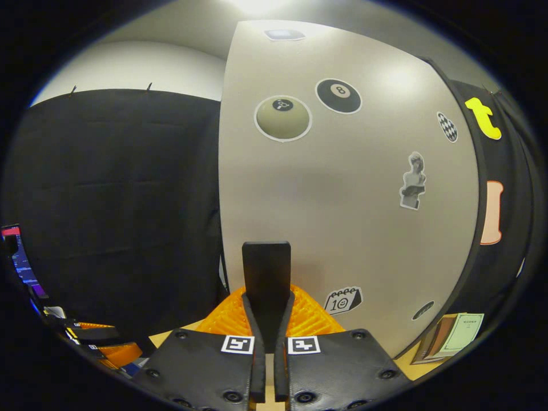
Could you estimate how far the cabinet door at pixel 350,189 is from the camera, in centimetres? Format: JSON -> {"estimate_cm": 13.6}
Let me know the depth of the calendar sticker at pixel 343,300. Give it in centimetres. Format: JSON -> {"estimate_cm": 13.9}
The black ball sticker at pixel 339,95 is how far from the camera, in centimetres? Format: JSON -> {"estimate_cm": 13.4}
How distant is pixel 394,124 from the black ball sticker at pixel 339,95, in centimetres? Format: JSON -> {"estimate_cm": 6.5}
Estimate the distance from the camera to pixel 154,195. Give it in centimetres. Format: JSON -> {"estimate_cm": 44.9}
Estimate the distance that separates the calendar sticker at pixel 343,300 and the cabinet door at pixel 350,189. Give it in centimetres. Format: JSON -> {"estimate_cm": 11.4}
What distance is pixel 268,79 from the camera at, in centimetres? Format: JSON -> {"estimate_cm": 13.3}
Depth reading at pixel 394,124, in centimetres? Format: JSON -> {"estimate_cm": 13.8}
